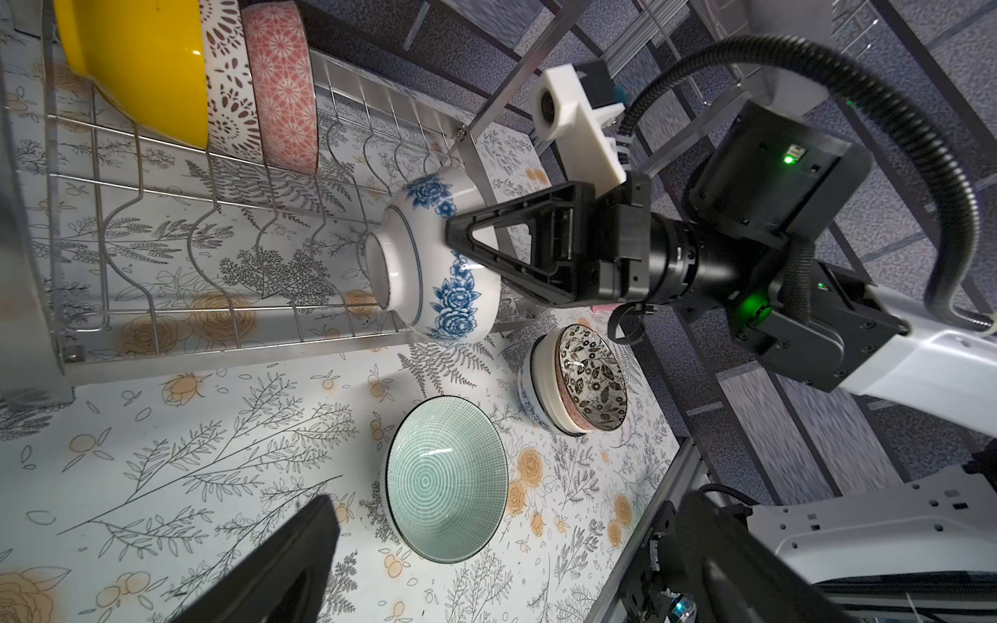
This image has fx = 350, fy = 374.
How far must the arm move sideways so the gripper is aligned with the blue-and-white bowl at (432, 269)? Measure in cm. From here, 4.1 cm left.
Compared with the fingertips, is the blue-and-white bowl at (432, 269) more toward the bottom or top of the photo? The blue-and-white bowl at (432, 269) is closer to the top edge than the fingertips.
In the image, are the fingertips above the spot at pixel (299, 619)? Yes.
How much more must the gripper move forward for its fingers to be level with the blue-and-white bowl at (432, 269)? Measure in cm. Around 12.9 cm forward.
